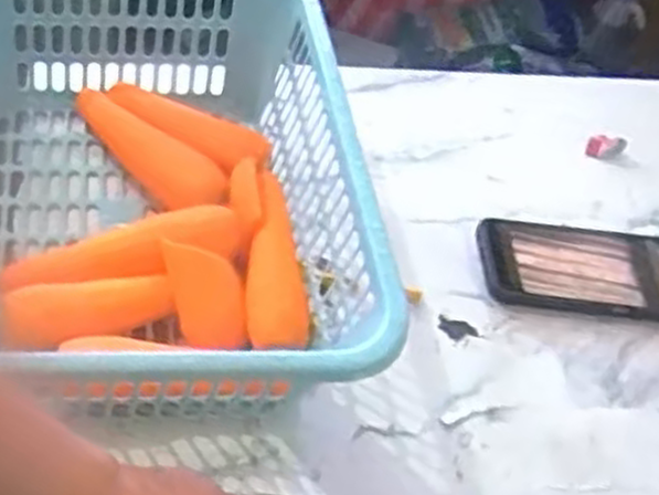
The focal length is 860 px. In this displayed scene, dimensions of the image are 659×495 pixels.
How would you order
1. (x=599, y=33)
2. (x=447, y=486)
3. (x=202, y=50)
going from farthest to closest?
(x=599, y=33), (x=202, y=50), (x=447, y=486)

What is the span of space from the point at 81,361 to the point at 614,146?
0.570m

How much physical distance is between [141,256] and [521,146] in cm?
37.3

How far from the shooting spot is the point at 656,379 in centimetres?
69.7

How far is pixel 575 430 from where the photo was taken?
655mm

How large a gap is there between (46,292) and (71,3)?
0.261m

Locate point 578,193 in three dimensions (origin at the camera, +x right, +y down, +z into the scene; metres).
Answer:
(0.210, -0.049, 0.810)

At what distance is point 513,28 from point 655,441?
4.473 feet

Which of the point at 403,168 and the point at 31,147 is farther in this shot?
the point at 403,168

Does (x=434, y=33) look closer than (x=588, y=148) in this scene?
No

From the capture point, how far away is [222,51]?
760 millimetres

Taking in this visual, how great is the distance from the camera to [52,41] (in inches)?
27.95

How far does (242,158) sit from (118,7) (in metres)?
0.173

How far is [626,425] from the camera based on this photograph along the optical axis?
66.7cm

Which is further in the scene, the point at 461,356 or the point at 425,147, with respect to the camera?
the point at 425,147

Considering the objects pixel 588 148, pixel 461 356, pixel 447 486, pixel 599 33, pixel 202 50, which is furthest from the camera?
pixel 599 33

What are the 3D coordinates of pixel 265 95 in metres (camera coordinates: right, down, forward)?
(-0.057, -0.135, 0.765)

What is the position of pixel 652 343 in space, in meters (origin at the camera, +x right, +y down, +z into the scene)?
(0.235, 0.069, 0.720)

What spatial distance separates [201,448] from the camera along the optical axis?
575mm

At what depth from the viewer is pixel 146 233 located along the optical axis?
2.048ft

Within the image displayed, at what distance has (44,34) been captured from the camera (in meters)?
0.703

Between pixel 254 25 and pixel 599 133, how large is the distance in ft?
1.097

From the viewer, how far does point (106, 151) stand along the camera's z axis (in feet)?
2.322
